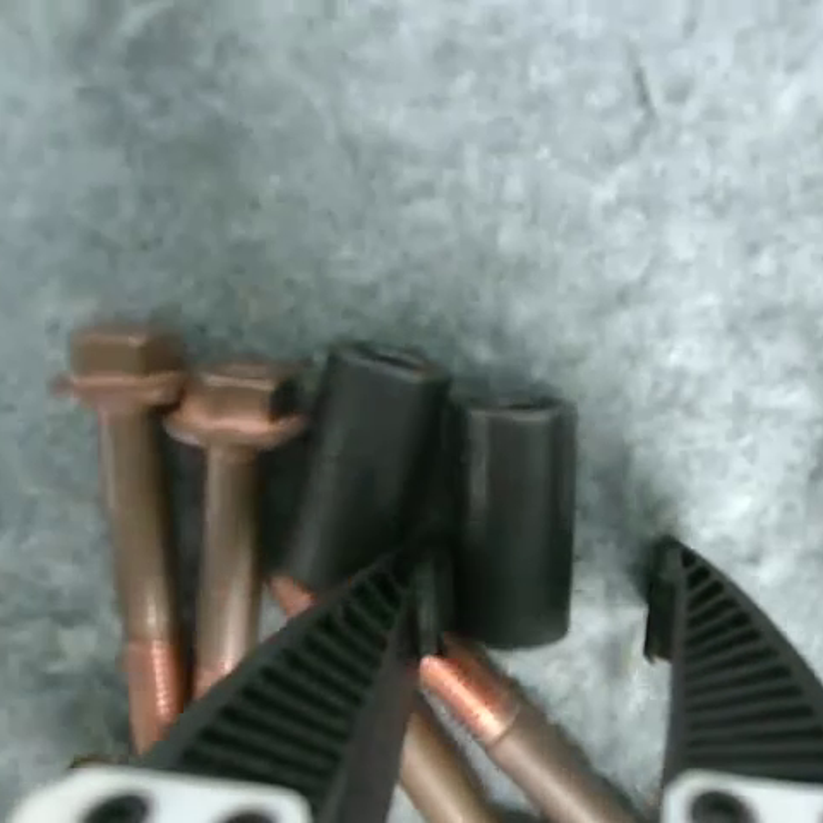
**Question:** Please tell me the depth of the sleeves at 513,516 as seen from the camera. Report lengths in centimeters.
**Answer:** 11 cm

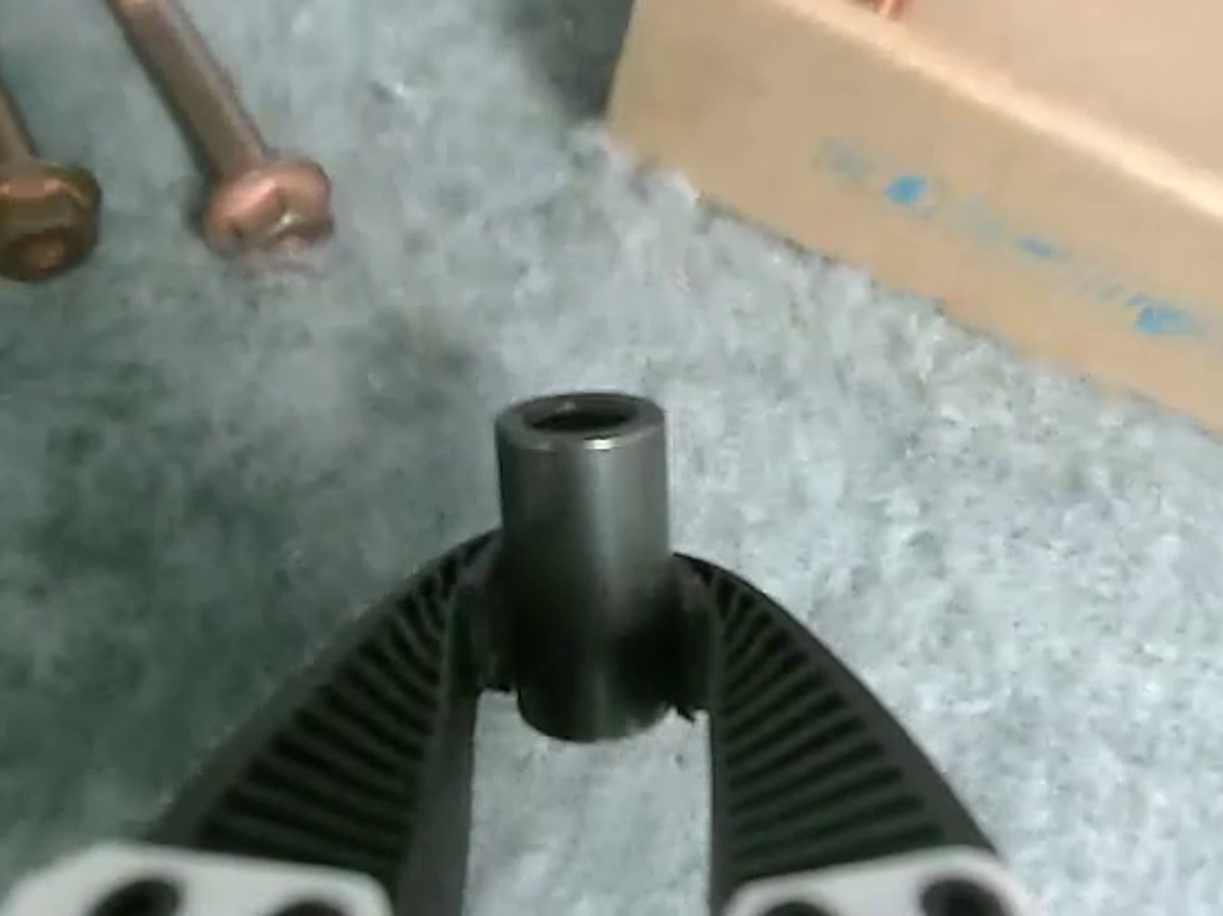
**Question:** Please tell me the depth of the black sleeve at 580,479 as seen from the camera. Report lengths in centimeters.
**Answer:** 11 cm

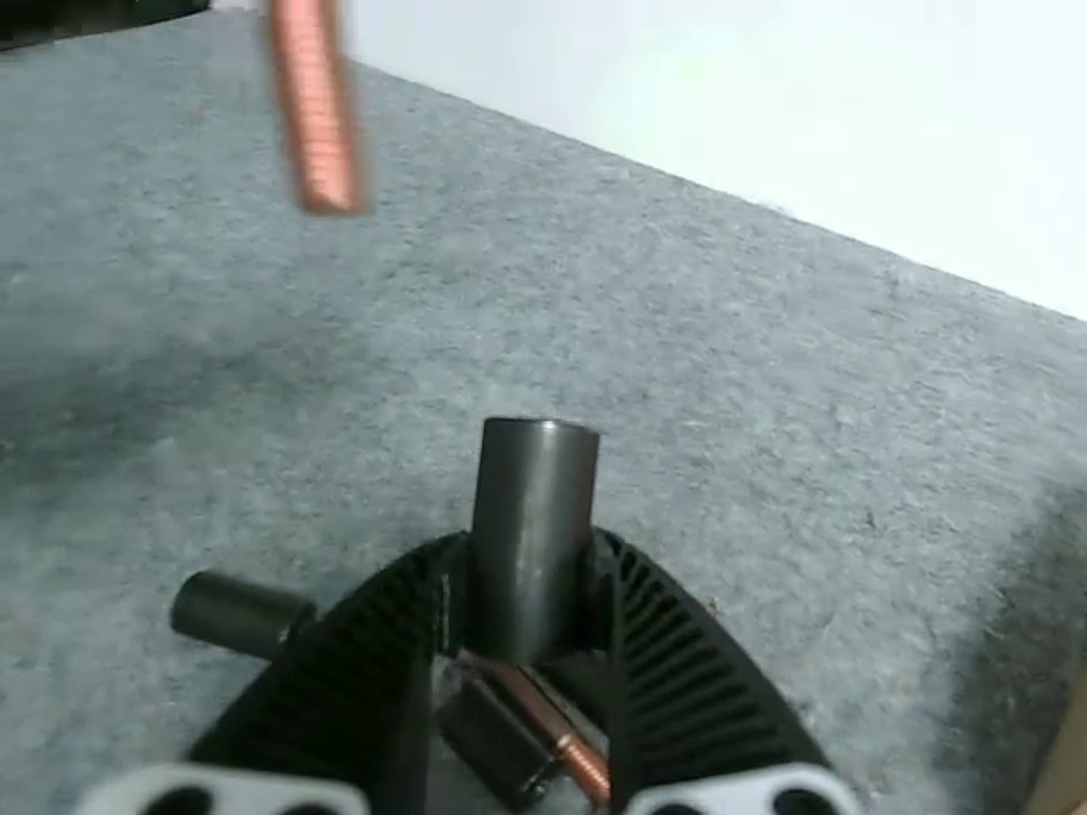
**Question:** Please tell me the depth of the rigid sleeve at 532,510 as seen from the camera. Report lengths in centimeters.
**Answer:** 12 cm

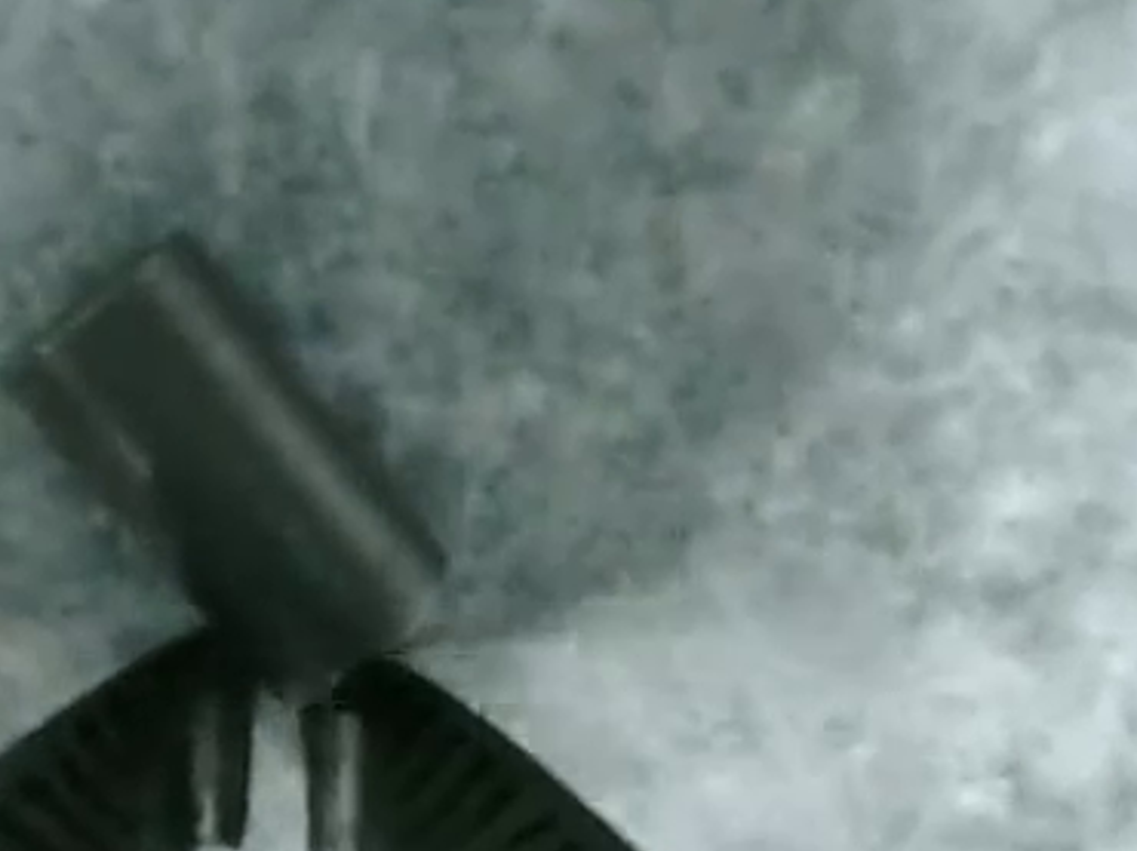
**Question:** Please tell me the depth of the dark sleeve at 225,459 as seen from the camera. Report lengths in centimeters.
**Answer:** 11 cm

